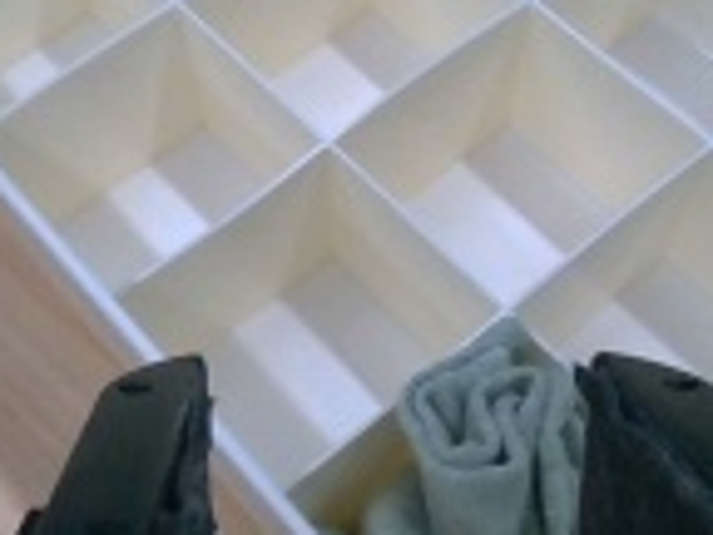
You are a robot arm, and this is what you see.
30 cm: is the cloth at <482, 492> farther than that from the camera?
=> no
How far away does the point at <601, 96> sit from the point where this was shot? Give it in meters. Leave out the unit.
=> 0.272
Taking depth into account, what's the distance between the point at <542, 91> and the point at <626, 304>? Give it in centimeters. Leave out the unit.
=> 6.0
